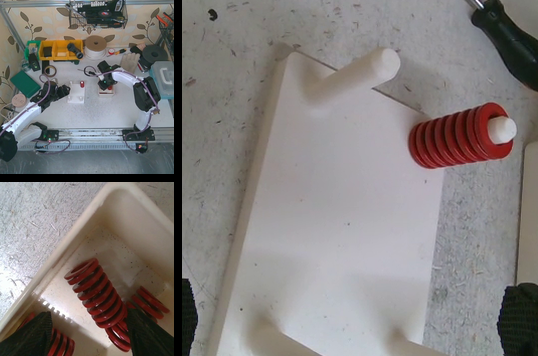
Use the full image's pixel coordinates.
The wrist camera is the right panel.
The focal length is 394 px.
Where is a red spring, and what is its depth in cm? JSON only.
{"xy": [456, 137], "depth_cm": 21.0}
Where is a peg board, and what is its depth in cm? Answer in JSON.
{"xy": [333, 223], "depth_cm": 20.1}
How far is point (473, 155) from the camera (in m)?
0.205
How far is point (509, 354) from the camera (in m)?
0.095
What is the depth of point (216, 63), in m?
0.191
